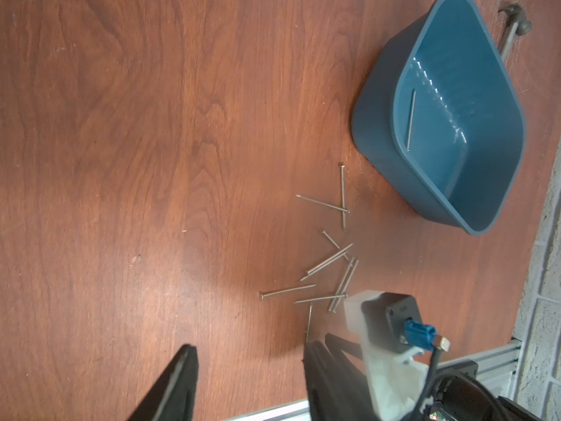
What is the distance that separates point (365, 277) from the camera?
1.093 feet

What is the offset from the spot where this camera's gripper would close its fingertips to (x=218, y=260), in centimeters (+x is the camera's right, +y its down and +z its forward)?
(-5.2, -0.4, 13.3)

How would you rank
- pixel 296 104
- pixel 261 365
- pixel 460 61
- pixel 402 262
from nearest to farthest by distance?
1. pixel 296 104
2. pixel 261 365
3. pixel 460 61
4. pixel 402 262

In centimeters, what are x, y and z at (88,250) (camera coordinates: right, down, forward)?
(-15.2, 3.0, 17.1)

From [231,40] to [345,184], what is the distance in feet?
0.61

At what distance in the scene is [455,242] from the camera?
428 millimetres

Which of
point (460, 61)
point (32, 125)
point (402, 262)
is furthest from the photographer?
point (402, 262)

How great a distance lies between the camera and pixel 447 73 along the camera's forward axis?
0.33 m

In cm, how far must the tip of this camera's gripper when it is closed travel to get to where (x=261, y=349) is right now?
19.8

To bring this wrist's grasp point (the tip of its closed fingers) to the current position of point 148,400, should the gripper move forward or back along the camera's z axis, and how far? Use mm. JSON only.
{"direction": "back", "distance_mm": 34}

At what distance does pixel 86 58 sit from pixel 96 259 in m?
0.14

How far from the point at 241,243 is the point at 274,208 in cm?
5.0

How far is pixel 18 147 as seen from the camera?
0.14 meters

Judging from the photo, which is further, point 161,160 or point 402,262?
point 402,262

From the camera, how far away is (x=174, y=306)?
211 millimetres

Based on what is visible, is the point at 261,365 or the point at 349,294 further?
the point at 349,294

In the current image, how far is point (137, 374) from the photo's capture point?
201 millimetres

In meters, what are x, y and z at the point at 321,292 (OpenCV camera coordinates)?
(0.048, 0.094, 0.298)

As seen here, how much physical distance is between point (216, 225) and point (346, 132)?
0.18 m

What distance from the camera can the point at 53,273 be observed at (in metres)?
0.16

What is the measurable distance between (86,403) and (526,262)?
0.81m

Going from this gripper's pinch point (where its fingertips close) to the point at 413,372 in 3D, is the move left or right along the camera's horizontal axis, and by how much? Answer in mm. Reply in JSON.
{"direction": "right", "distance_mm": 115}

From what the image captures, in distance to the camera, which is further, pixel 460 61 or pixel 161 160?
pixel 460 61

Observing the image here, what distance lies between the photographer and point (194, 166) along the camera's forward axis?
0.20 metres

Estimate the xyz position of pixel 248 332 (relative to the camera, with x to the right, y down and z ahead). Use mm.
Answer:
(-36, 125, 255)

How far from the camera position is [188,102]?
196 mm

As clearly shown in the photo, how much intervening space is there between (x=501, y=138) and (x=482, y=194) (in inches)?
3.06
